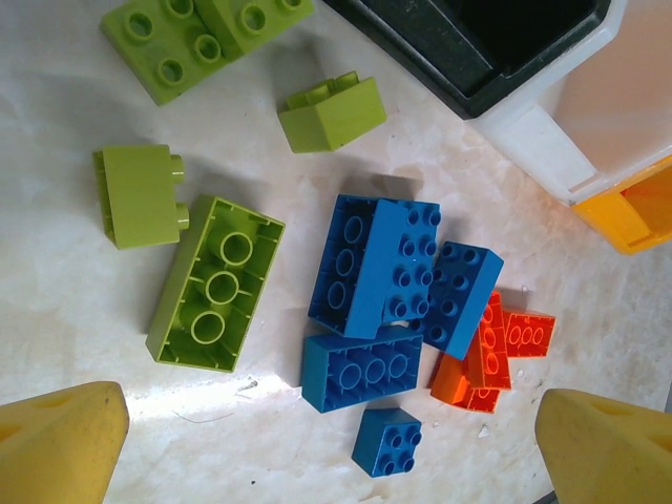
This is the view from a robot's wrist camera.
<question>Gripper tips nearest to the lime green brick at pixel (341,109) or the small blue brick at pixel (389,438)?</question>
<answer>The lime green brick</answer>
